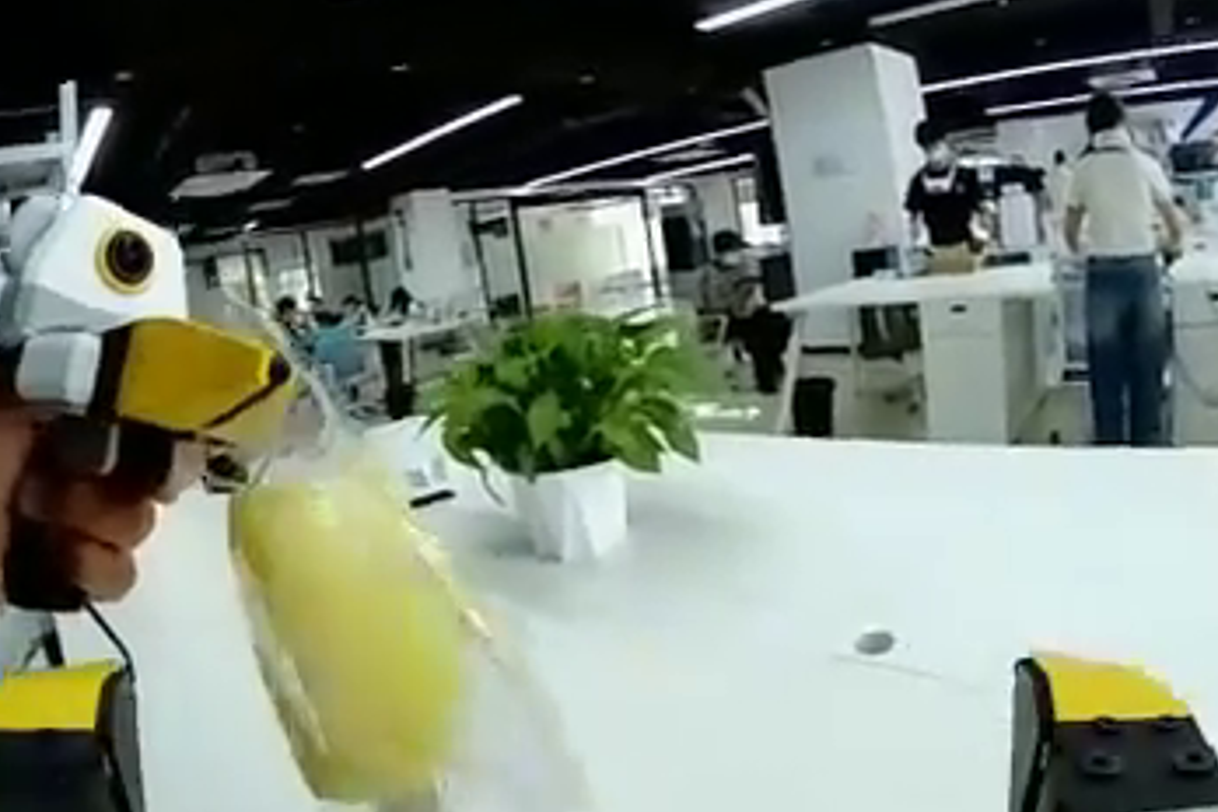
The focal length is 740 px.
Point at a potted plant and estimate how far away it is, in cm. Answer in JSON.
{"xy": [575, 400], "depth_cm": 88.2}
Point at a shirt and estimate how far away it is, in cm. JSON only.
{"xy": [1118, 187], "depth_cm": 206.4}
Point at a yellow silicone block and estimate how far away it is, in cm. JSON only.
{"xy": [365, 624], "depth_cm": 13.3}
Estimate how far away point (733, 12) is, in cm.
427.9
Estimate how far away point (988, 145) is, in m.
6.02
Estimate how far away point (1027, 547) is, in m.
0.69
